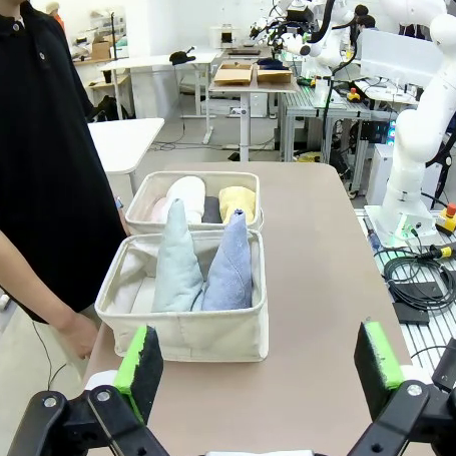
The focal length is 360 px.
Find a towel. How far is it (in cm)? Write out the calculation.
Location: (180, 280)
Edges: (159, 255), (197, 259)
Span in pixels = sqrt((197 - 159)^2 + (259 - 255)^2) = 38 px
True span ≈ 6.9 cm
Depth = focal length * true span / span in pixels = 360 * 6.9 / 38 = 65.4 cm
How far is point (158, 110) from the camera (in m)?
4.09
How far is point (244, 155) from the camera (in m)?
2.57
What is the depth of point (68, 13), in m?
3.55
